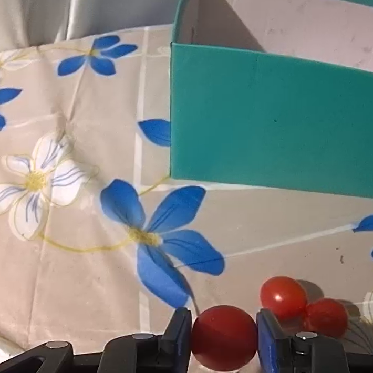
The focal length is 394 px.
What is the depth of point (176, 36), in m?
0.231
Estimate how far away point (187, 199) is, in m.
0.284
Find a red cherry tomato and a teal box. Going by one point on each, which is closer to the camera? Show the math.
Red cherry tomato: pixel (224, 344), depth ≈ 13.0 cm
Teal box: pixel (335, 139), depth ≈ 25.9 cm
Comparison: 13.0 < 25.9
Answer: red cherry tomato
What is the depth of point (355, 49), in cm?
40.7
